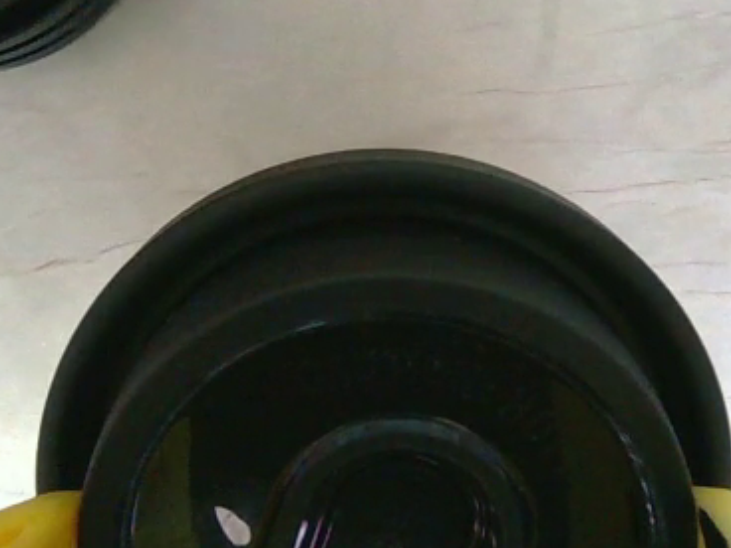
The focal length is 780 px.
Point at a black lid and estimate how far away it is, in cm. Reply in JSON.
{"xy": [388, 479], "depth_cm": 8.5}
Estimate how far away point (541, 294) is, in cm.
8.4
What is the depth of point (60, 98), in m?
0.196
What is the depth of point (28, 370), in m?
0.212
